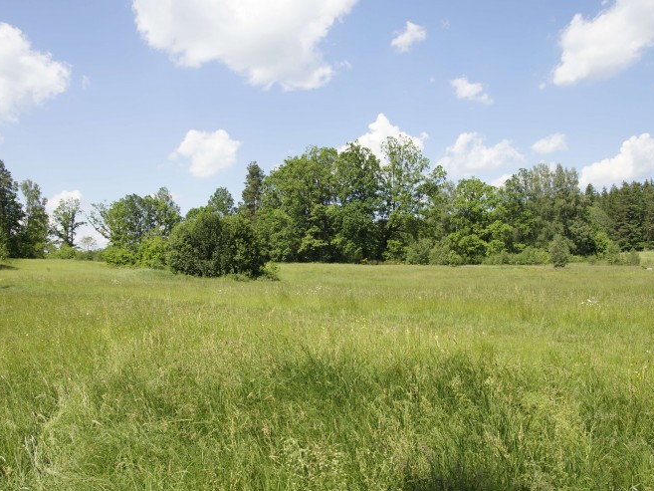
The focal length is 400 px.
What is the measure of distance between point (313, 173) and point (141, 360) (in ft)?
187

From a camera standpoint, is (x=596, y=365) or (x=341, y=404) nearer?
(x=341, y=404)

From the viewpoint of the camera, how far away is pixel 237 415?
335cm

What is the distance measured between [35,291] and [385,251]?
4994 centimetres

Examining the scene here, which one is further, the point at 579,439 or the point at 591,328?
the point at 591,328

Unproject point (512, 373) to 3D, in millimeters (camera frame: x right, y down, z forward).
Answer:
(1944, 1348, 4153)

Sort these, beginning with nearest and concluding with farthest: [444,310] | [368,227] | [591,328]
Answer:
1. [591,328]
2. [444,310]
3. [368,227]

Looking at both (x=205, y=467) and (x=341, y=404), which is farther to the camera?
(x=341, y=404)

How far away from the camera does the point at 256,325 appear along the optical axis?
7.15 m

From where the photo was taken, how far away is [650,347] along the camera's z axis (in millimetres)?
6787

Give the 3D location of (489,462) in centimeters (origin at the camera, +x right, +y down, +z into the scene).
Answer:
(112, 150, 273)

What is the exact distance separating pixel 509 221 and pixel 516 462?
81.1 m

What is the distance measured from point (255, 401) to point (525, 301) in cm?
1069

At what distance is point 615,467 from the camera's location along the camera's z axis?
2.78 m

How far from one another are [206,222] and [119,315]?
20.8m

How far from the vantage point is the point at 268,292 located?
1560 centimetres

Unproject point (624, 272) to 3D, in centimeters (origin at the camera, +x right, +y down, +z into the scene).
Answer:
(2360, 214, 3128)

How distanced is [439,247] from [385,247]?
31.6ft

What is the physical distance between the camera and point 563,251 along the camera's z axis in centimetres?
4634

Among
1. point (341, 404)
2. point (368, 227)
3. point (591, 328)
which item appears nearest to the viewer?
point (341, 404)

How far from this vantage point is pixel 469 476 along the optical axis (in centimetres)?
261

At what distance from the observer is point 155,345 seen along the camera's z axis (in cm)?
558

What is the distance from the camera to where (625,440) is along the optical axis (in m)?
3.12
